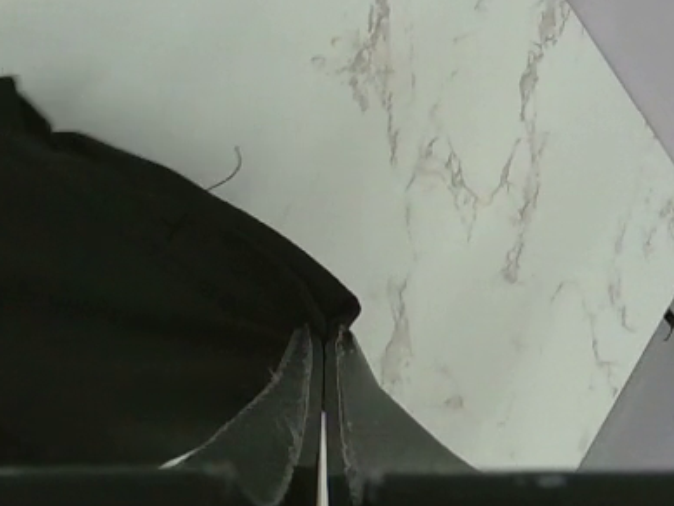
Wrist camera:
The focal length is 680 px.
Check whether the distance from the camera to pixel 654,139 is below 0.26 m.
no
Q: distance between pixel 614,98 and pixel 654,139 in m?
0.044 m
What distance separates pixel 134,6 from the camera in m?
0.243 m
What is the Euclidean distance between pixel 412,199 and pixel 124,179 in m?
0.135 m
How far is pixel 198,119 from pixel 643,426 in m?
0.379 m
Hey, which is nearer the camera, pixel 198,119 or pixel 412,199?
pixel 198,119
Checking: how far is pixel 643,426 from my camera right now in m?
0.469 m
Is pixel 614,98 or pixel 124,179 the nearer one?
pixel 124,179
